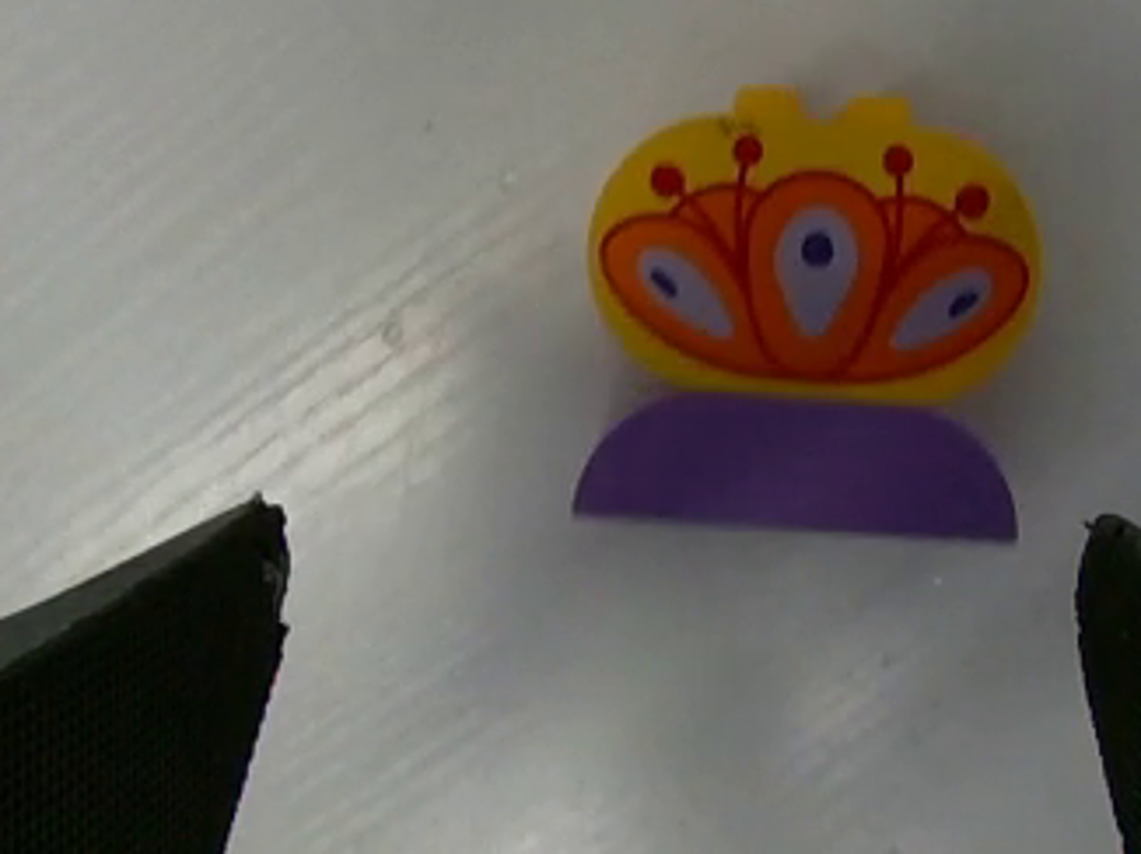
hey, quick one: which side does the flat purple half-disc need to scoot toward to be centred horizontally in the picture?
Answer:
left
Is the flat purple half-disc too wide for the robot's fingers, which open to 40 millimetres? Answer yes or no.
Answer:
no
